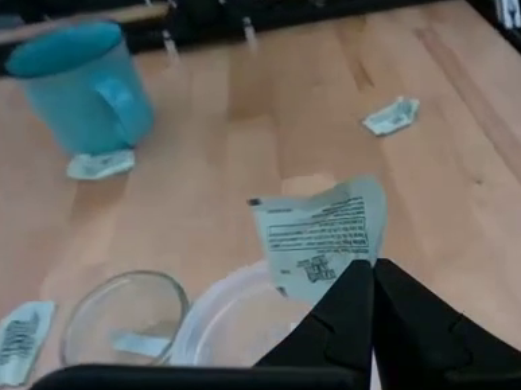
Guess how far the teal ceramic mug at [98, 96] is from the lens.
Close to 15.0 in.
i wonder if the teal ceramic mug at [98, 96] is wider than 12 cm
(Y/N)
N
